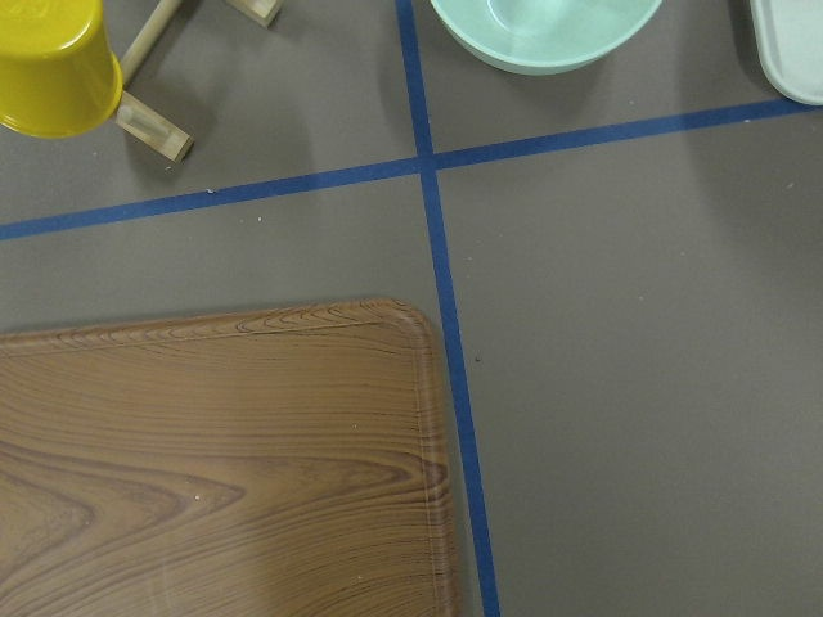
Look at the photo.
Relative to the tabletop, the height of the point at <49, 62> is 101 millimetres.
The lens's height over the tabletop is 366 millimetres.
